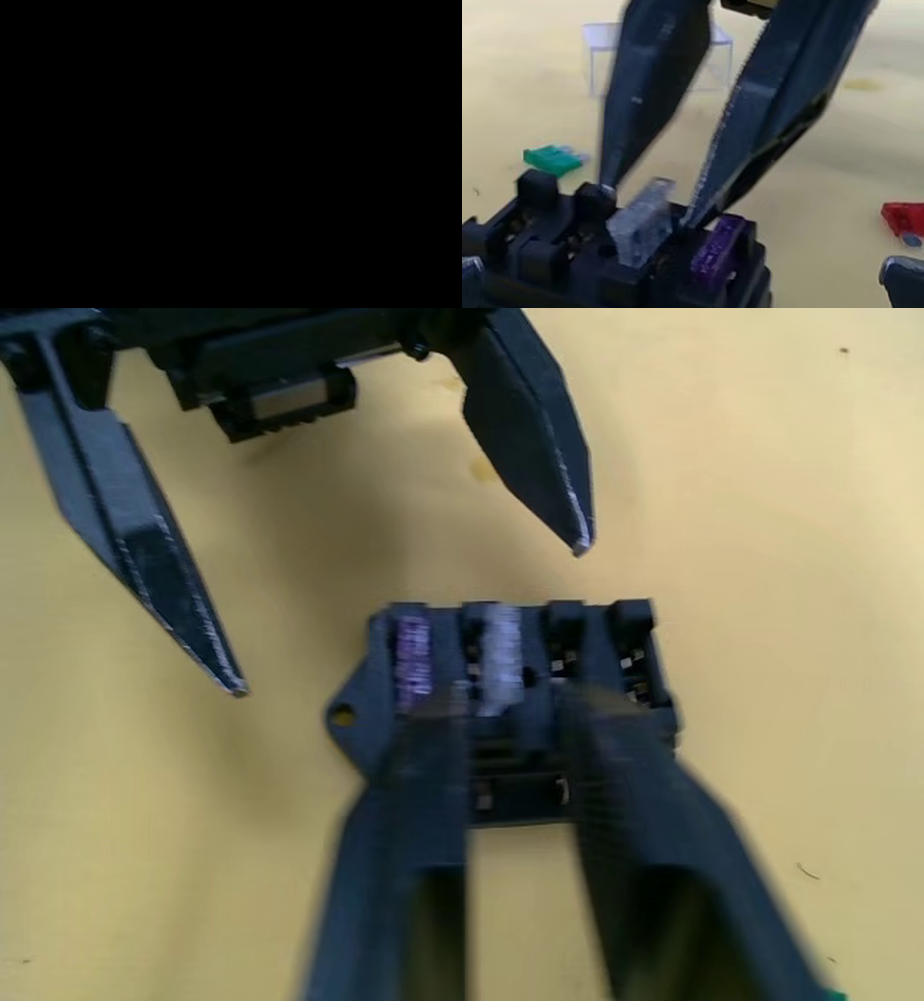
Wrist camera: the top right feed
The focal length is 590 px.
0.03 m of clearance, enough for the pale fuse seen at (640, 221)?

yes

